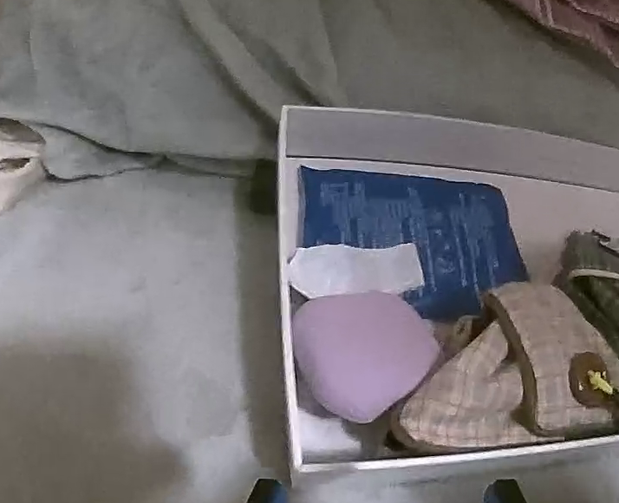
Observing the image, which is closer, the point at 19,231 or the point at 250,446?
the point at 250,446

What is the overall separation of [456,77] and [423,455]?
22.3 cm

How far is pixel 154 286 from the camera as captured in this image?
271mm

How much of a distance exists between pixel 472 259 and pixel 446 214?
0.031m

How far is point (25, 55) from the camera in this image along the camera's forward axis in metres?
0.287

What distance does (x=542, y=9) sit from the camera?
0.297 meters

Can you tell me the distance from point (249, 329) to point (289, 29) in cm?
17.4

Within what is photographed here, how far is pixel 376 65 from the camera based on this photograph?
305 mm

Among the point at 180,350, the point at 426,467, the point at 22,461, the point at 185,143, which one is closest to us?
the point at 426,467

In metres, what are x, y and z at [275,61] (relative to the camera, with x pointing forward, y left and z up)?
(0.299, 0.022, 0.112)

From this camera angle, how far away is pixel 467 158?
0.317 meters

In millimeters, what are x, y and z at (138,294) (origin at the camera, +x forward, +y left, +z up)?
(268, 90, -20)

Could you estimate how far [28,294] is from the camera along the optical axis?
265 millimetres

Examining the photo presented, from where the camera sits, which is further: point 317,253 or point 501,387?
point 317,253

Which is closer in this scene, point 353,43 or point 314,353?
point 314,353

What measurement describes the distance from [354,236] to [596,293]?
4.95 inches

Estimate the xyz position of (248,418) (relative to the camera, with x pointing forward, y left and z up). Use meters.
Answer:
(0.222, 0.028, -0.071)

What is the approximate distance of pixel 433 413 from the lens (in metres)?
0.184

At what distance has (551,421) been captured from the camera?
0.186 meters

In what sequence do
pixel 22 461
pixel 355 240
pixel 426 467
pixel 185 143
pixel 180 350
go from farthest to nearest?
1. pixel 185 143
2. pixel 355 240
3. pixel 180 350
4. pixel 22 461
5. pixel 426 467

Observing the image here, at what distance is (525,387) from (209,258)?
0.576 ft

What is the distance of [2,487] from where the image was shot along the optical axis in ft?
0.628

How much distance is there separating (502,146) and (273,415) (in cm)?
21.1
